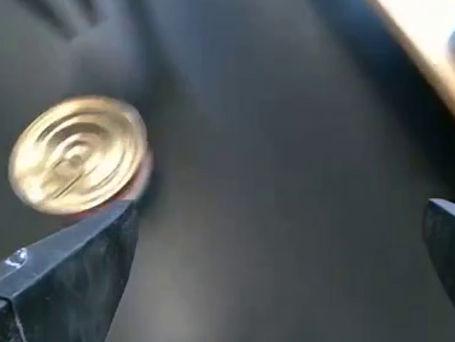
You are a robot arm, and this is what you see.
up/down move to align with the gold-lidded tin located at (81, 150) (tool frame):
Down 4 centimetres
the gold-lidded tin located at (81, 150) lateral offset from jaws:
Left 13 centimetres
